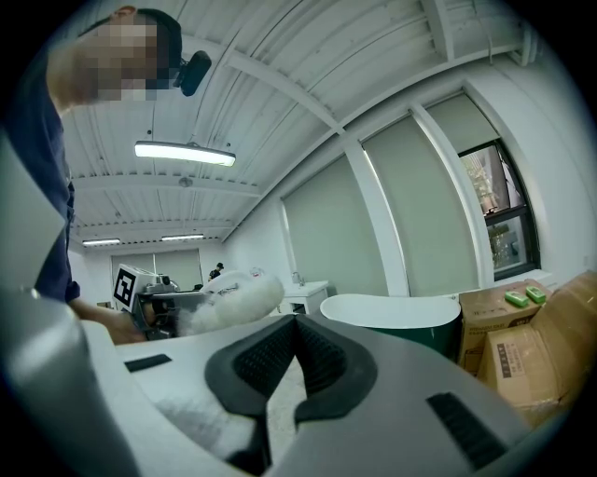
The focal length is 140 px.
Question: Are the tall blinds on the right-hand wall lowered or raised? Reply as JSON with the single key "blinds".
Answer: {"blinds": "lowered"}

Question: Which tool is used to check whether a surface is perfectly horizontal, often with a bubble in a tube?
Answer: A spirit level

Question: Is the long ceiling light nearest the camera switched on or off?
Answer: Switched on

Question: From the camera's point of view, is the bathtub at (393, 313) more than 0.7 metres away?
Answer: yes

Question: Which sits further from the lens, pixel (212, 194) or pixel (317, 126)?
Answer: Pixel (212, 194) is deeper.

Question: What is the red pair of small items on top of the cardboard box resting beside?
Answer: The small items are green, not red; they sit near the window.

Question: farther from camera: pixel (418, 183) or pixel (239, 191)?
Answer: Pixel (239, 191) lies farther out.

